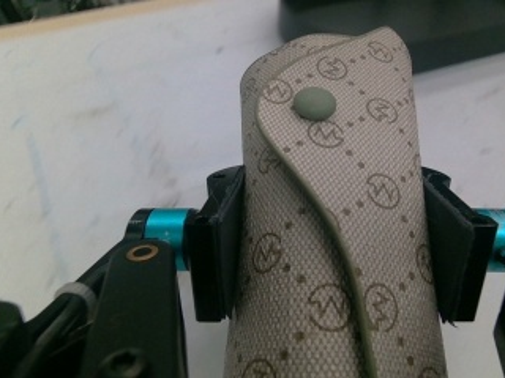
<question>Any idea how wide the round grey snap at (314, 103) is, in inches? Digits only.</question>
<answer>0.5</answer>
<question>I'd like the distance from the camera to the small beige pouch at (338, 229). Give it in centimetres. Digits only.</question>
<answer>7.9</answer>
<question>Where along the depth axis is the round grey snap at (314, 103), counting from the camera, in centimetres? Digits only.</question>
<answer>9.2</answer>
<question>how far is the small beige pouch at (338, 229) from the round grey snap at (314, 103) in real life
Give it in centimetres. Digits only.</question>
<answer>3.5</answer>
